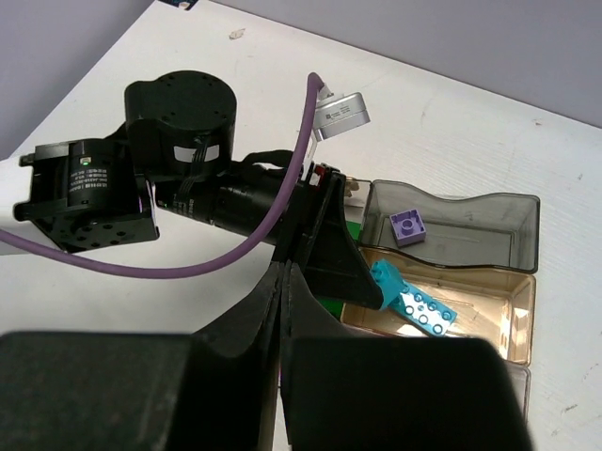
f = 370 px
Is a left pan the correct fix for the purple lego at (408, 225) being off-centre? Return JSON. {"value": "no"}
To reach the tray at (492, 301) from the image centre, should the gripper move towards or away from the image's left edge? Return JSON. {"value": "away from"}
